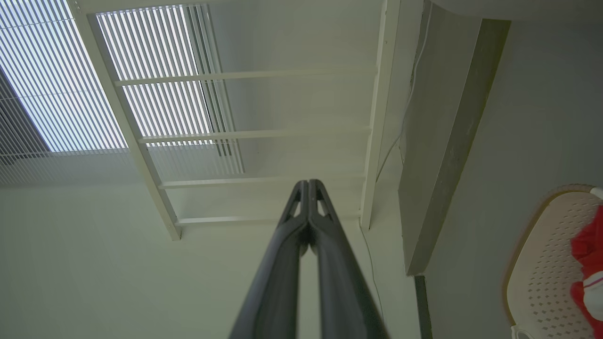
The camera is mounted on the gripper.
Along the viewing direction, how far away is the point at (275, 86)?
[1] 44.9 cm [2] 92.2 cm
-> 2
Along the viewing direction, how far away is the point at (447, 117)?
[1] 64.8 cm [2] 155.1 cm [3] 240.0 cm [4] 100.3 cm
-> 1
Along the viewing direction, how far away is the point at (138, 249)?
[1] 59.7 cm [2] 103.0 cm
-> 2
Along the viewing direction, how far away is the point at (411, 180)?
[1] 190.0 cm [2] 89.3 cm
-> 2
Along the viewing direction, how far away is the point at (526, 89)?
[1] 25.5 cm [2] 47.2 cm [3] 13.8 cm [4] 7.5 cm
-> 2
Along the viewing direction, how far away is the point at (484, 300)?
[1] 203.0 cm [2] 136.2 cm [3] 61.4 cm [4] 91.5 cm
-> 3
